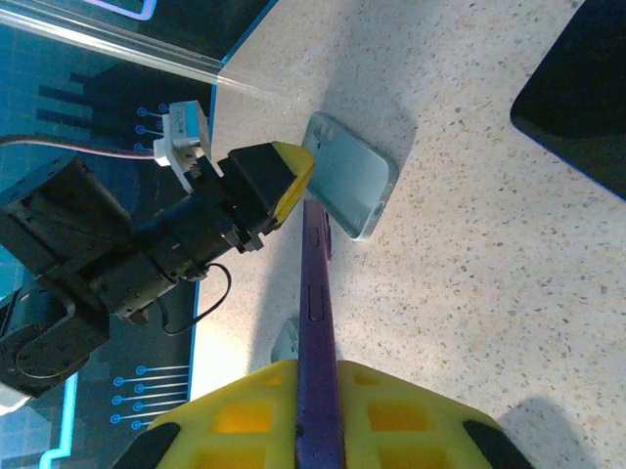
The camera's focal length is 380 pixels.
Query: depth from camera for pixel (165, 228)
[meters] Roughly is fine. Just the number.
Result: 0.29
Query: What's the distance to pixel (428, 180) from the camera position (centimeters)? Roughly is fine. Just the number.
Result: 27
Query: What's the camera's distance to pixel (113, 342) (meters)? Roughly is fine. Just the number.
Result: 0.75
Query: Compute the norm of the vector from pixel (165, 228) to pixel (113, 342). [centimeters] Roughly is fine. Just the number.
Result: 58
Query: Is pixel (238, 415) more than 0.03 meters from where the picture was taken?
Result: yep
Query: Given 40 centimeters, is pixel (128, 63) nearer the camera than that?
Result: nope
